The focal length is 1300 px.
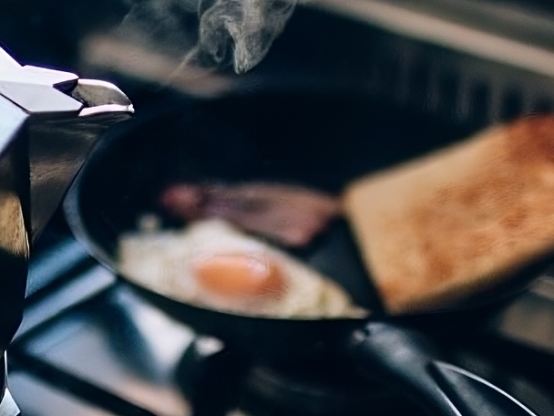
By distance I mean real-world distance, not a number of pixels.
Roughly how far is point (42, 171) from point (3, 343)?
0.07 meters

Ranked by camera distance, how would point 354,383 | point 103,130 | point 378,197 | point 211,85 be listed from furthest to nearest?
point 211,85 → point 378,197 → point 354,383 → point 103,130

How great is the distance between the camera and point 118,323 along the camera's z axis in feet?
2.47

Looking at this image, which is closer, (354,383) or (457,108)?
(354,383)

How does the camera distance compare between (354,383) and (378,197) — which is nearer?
(354,383)

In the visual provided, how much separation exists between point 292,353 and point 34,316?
0.18 meters

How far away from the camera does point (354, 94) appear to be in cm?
85

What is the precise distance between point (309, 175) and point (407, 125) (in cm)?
8

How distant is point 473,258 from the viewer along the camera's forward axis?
29.2 inches

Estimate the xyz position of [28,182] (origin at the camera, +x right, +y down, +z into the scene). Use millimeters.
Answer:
(-89, -9, 466)

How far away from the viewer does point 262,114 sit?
0.87m

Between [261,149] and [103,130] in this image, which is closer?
[103,130]

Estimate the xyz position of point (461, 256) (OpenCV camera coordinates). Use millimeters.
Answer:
(102, 27, 747)

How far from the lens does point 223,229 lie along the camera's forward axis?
0.83 m

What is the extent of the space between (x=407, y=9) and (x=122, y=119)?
514 millimetres

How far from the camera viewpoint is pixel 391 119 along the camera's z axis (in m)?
0.86

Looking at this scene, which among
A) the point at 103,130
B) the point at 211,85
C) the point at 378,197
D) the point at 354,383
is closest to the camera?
the point at 103,130

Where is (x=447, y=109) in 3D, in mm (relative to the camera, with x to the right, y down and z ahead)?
(119, -69, 935)

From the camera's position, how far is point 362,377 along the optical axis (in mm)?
691

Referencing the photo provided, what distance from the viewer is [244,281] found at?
780mm

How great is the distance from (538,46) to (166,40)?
0.97ft

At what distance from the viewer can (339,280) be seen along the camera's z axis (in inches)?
32.4

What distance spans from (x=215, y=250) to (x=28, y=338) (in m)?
0.14
